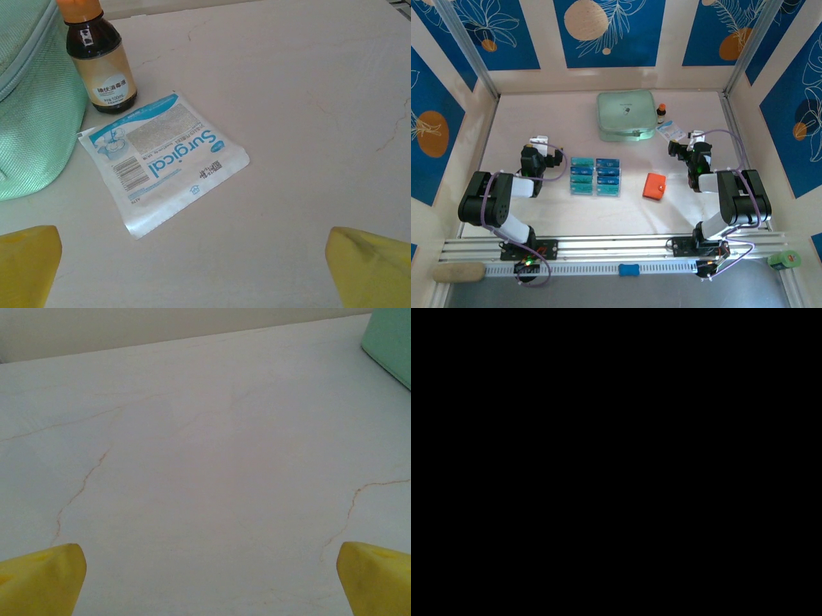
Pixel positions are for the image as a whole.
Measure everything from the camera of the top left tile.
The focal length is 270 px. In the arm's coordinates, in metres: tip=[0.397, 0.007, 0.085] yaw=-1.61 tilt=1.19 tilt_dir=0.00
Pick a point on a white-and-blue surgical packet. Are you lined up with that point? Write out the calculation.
White-and-blue surgical packet: pixel (164, 156)
Going straight down, the gripper lands at: (206, 289)
Offset right in the image: about -0.029 m
Offset up in the image: about 0.090 m
Image right, in the arm's axes = (cos(yaw), sin(yaw)) = (cos(-1.61), sin(-1.61)) = (-0.039, -0.999)
Image up, in the arm's axes = (-sin(yaw), cos(yaw)) = (0.999, -0.039)
Move = offset right * image right + offset up * image up = -0.029 * (-0.039, -0.999) + 0.090 * (0.999, -0.039) = (0.091, 0.025) m
Target = tip + move = (0.397, 0.007) + (0.091, 0.025) = (0.488, 0.032) m
Length of the move = sqrt(0.091^2 + 0.025^2) = 0.094 m
Lined up (within 0.02 m)? 0.094 >= 0.02, so no
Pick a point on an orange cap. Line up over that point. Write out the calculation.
Orange cap: pixel (79, 4)
Going straight down, the gripper lands at: (206, 289)
Offset right in the image: about -0.075 m
Offset up in the image: about 0.155 m
Image right, in the arm's axes = (cos(yaw), sin(yaw)) = (cos(-1.61), sin(-1.61)) = (-0.039, -0.999)
Image up, in the arm's axes = (-sin(yaw), cos(yaw)) = (0.999, -0.039)
Move = offset right * image right + offset up * image up = -0.075 * (-0.039, -0.999) + 0.155 * (0.999, -0.039) = (0.158, 0.069) m
Target = tip + move = (0.397, 0.007) + (0.158, 0.069) = (0.555, 0.076) m
Length of the move = sqrt(0.158^2 + 0.069^2) = 0.172 m
Already lined up (within 0.02 m)? 0.172 >= 0.02, so no
